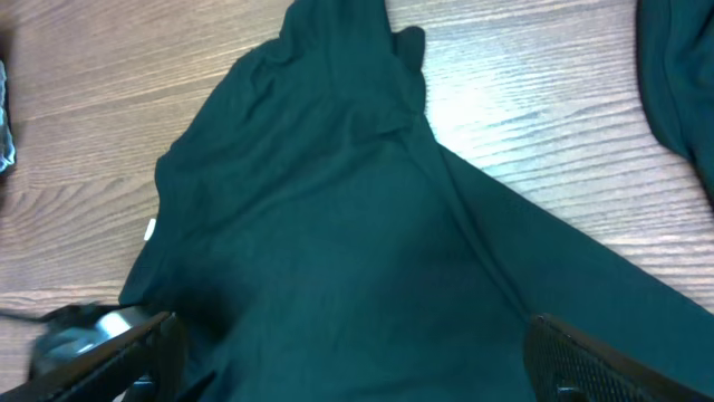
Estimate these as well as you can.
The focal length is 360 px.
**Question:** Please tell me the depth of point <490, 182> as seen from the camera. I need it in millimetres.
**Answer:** approx. 329 millimetres

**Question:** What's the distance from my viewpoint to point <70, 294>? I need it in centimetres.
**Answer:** approx. 43.2 centimetres

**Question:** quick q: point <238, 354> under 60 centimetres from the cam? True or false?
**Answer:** true

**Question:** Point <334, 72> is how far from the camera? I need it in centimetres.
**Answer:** approx. 36.0 centimetres

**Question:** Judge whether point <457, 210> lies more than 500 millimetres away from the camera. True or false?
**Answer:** false

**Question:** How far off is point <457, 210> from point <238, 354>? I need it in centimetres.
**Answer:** approx. 27.0 centimetres

